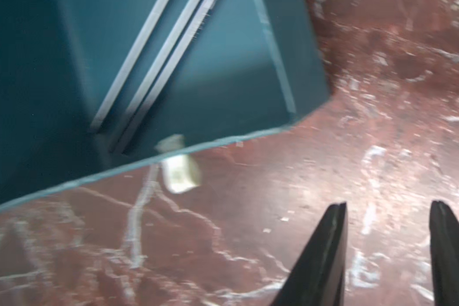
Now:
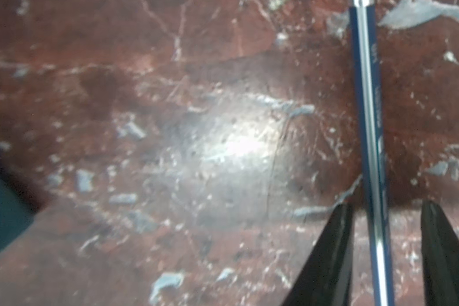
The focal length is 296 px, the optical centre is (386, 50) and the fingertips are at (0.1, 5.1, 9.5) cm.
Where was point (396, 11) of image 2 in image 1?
out of view
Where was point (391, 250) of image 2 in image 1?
out of view
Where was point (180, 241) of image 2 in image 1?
[387, 127]
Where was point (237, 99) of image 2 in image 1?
[430, 50]
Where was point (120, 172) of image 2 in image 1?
[370, 82]
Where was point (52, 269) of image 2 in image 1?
[325, 132]
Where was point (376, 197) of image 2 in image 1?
out of view
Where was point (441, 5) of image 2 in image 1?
out of view
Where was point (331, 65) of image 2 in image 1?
out of view
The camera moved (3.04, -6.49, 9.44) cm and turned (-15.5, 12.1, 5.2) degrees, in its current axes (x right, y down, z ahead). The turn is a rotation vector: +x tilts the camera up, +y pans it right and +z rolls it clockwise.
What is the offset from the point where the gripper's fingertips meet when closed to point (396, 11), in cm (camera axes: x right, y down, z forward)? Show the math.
Same point in image 1: out of view, so can't triangulate
Depth ≈ 8.6 cm
Right of the camera = (x − centre x) × depth / focal length = (396 − 386) × 8.6 / 296 = 0.3 cm
Down from the camera = (y − centre y) × depth / focal length = (11 − 50) × 8.6 / 296 = -1.1 cm
From the fingertips = (right, down, depth) − fingertips = (0.3, -1.1, 8.6) − (0.1, 5.1, 9.5) = (0.2, -6.2, -0.9) cm
Between the fingers? no
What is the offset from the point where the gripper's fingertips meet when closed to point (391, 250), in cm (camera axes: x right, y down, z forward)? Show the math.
Same point in image 1: out of view, so can't triangulate
Depth ≈ 10.5 cm
Right of the camera ≈ 0.2 cm
Down from the camera ≈ 6.6 cm
From the fingertips = (right, down, depth) − fingertips = (0.2, 6.6, 10.5) − (0.1, 5.1, 9.5) = (0.1, 1.5, 1.0) cm
Between the fingers? no
